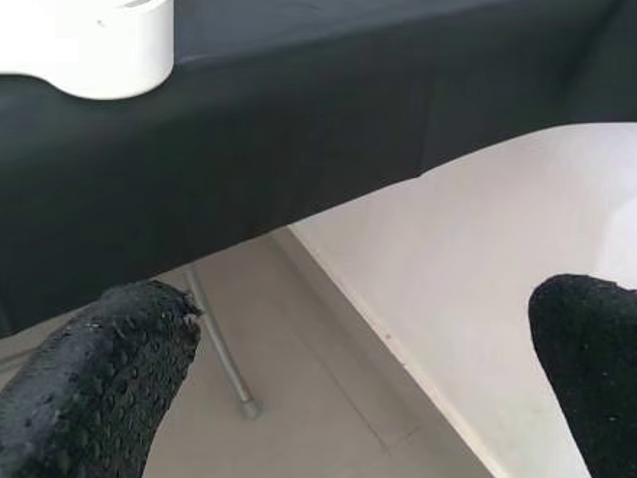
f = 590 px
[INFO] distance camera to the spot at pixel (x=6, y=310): 11.0 inches
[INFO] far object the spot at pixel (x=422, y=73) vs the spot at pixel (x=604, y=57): the spot at pixel (x=604, y=57)
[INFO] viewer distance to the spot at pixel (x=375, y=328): 37.4 inches
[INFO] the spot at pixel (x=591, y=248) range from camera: 23.3 inches
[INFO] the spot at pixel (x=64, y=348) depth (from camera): 2.8 inches
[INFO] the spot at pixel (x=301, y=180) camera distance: 13.8 inches
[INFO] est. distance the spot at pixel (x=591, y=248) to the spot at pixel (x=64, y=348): 23.7 inches
